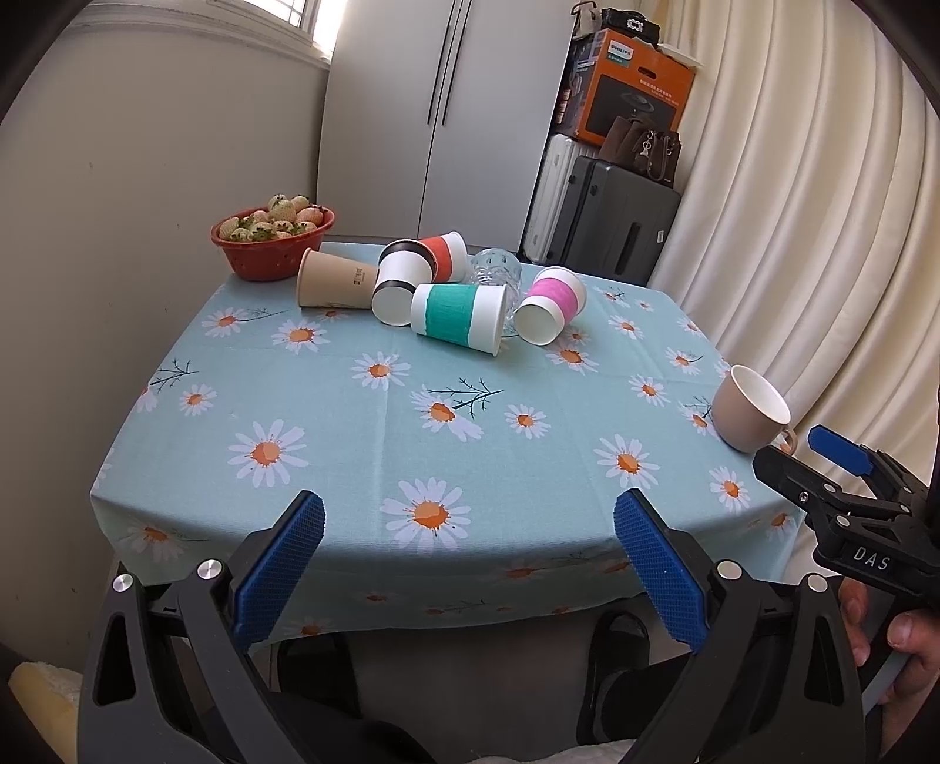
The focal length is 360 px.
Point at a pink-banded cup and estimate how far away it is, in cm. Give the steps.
Position in the image: (552, 302)
Endpoints: (527, 292), (570, 321)
Size in the image = sqrt((570 - 527)^2 + (321 - 292)^2) = 52 px
True size: about 6.1 cm
Depth = focal length * true size / size in the image = 360 * 6.1 / 52 = 42.2 cm
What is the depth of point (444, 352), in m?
0.378
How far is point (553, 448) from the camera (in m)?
0.306
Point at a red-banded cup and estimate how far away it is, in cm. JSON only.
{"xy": [444, 255], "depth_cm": 44.5}
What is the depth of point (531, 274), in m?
0.585
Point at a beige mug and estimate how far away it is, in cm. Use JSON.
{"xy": [748, 409], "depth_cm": 30.9}
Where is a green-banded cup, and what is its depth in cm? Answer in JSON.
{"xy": [457, 317], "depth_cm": 35.1}
